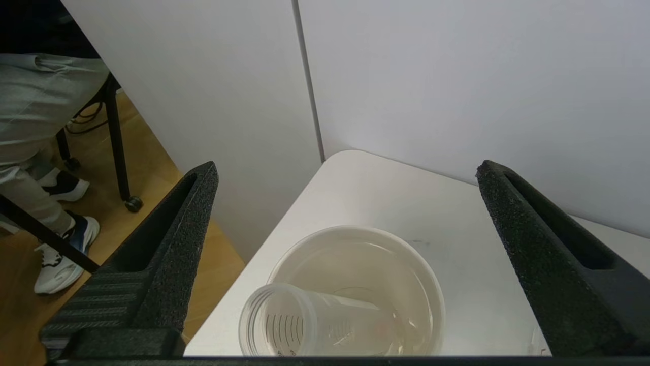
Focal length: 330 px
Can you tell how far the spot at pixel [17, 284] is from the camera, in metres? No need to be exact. ~1.26 metres
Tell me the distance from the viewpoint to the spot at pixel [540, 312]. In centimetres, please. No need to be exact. ~9 centimetres
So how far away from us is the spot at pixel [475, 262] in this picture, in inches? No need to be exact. ~10 inches
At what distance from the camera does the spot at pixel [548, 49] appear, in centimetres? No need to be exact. ~19 centimetres
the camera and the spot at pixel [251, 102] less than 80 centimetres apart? yep
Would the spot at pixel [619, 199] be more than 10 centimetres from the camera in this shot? yep
